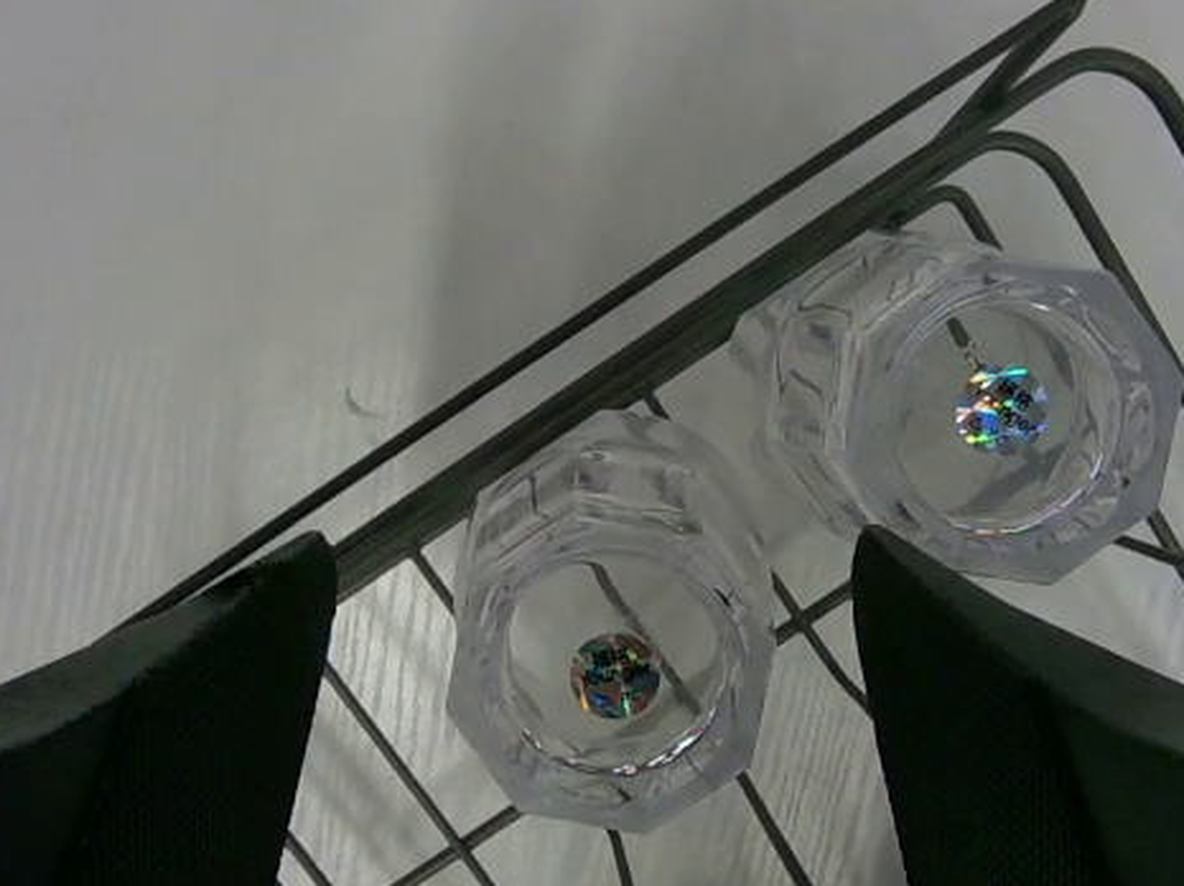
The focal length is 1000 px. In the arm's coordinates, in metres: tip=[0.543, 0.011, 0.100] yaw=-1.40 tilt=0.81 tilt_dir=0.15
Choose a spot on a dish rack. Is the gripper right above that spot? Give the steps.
Dish rack: pixel (701, 332)
Going straight down, the gripper lands at: (584, 551)
Error right in the picture ~ 0.026 m
Error up in the picture ~ 0.035 m
Picture right, in the arm's axes = (cos(yaw), sin(yaw)) = (cos(-1.40), sin(-1.40)) = (0.170, -0.985)
Picture up, in the arm's axes = (-sin(yaw), cos(yaw)) = (0.985, 0.170)
Move = error right * picture right + error up * picture up = 0.026 * (0.170, -0.985) + 0.035 * (0.985, 0.170) = (0.039, -0.020) m
New position = tip + move = (0.543, 0.011) + (0.039, -0.020) = (0.582, -0.009) m
Distance to move = sqrt(0.039**2 + (-0.020)**2) = 0.044 m
Lined up (within 0.02 m)? 0.044 >= 0.02, so no
